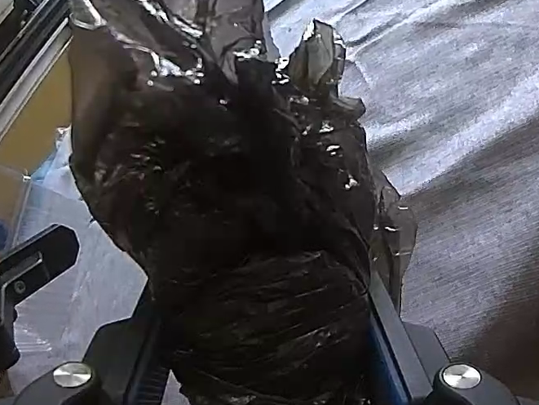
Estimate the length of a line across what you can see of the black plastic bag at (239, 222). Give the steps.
True size ≈ 5.4 cm
Opposite edges: (139, 263), (371, 170)
Apparent size = sqrt((371 - 139)^2 + (263 - 170)^2) = 250 px
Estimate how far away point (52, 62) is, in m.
0.860
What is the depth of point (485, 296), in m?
0.188
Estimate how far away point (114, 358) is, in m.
0.083
